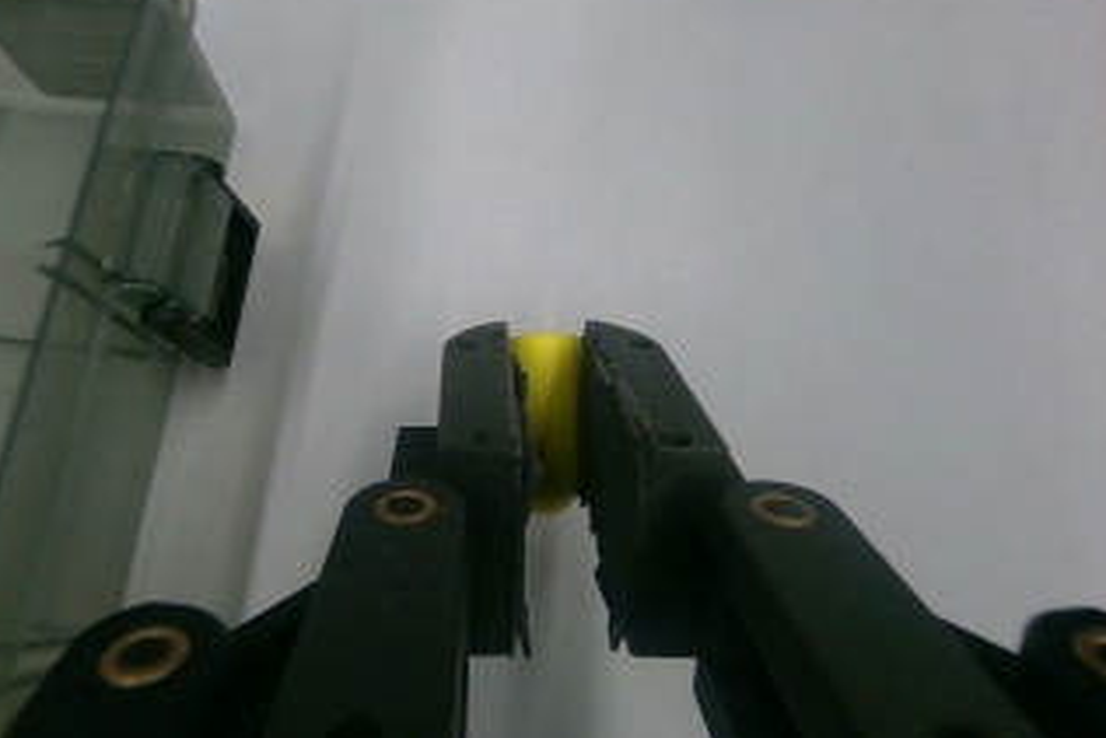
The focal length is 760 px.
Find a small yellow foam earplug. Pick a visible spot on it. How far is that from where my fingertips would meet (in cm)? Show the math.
Where the fingertips would meet: at (548, 383), depth: about 11.2 cm
Small yellow foam earplug: at (547, 351), depth: about 8.8 cm
Forward = object depth - fingertip depth = 8.8 - 11.2 = -2.4 cm
Right of the fingertips: about -0.2 cm
Down from the fingertips: about -0.5 cm
Straight-line distance = sqrt(forward^2 + right^2 + down^2) = sqrt((-2.4)^2 + (-0.2)^2 + (-0.5)^2) = 2.5 cm
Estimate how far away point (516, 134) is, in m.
0.145
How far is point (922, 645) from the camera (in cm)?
5.2
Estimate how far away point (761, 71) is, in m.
0.149
